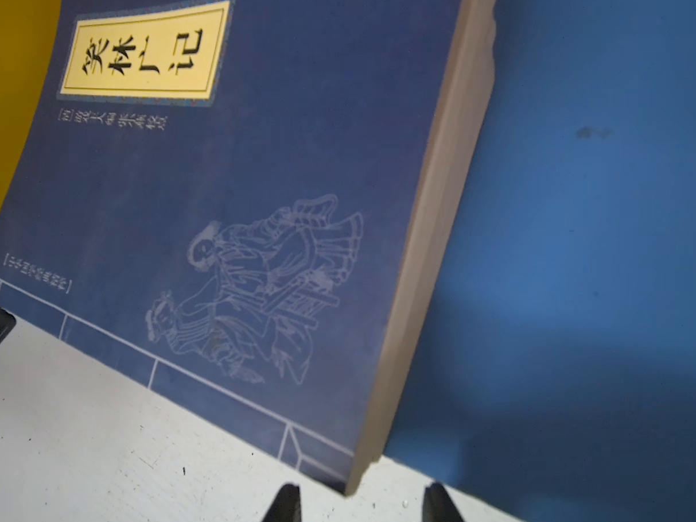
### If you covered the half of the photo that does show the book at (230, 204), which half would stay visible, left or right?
right

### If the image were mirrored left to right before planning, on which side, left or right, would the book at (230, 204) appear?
right

